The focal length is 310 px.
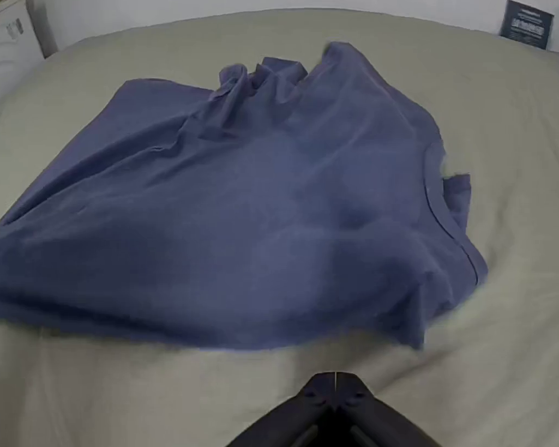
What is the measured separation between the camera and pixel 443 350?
0.171m

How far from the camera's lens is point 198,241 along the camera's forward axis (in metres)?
0.234

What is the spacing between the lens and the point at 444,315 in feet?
0.611

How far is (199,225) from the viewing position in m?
0.242

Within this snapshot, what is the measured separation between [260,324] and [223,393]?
0.052 metres

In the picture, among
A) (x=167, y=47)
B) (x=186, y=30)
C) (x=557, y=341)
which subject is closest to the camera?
(x=557, y=341)

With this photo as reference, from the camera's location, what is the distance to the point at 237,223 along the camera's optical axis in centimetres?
23.9

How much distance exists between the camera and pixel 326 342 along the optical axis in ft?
0.625

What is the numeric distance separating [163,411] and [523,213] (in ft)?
1.111

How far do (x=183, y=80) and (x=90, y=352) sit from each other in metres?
0.419

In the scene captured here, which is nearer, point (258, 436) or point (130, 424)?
point (258, 436)

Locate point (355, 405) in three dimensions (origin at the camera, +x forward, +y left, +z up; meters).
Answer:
(0.077, -0.020, -0.053)

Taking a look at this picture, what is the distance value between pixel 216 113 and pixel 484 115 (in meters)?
0.334

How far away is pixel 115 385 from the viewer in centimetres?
18.6

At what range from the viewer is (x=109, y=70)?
1.933 ft

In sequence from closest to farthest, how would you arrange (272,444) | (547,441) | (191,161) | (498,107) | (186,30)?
(272,444), (547,441), (191,161), (498,107), (186,30)

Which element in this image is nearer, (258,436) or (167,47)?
(258,436)

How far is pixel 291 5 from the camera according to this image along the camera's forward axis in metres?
0.844

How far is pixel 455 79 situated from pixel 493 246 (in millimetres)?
329

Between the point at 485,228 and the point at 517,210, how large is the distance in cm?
5.0

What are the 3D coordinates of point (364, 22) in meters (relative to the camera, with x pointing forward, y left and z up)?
(0.649, -0.187, 0.504)

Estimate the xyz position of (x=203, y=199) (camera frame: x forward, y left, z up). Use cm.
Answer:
(25.9, 6.4, 2.1)

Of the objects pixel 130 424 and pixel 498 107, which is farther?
pixel 498 107
